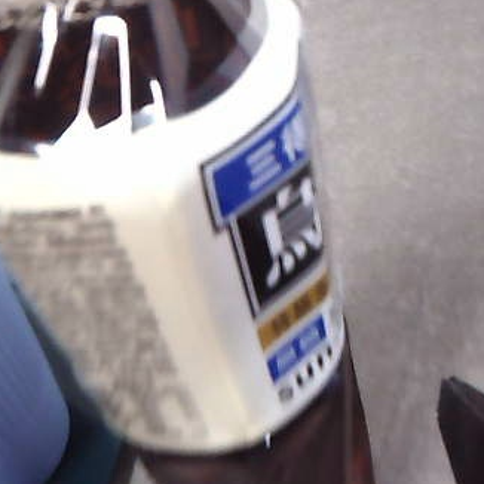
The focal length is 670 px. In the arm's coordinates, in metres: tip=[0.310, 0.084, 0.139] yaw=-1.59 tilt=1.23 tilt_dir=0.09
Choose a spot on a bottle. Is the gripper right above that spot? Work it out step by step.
Bottle: pixel (165, 260)
Spot straight below the gripper: (196, 402)
Error right in the image ≈ 0.007 m, ignoring height (the point only appears left of the landing spot because of the viewpoint)
Error up in the image ≈ -0.004 m
Image right, in the arm's axes = (cos(yaw), sin(yaw)) = (cos(-1.59), sin(-1.59)) = (-0.019, -1.000)
Image up, in the arm's axes = (-sin(yaw), cos(yaw)) = (1.000, -0.019)
Move = error right × image right + error up × image up = 0.007 × (-0.019, -1.000) + (-0.004) × (1.000, -0.019) = (-0.004, -0.007) m
New position = tip + move = (0.310, 0.084) + (-0.004, -0.007) = (0.306, 0.077) m
Distance to move = √((-0.004)² + (-0.007)²) = 0.008 m
Lined up (within 0.02 m)? 0.008 < 0.02, so yes
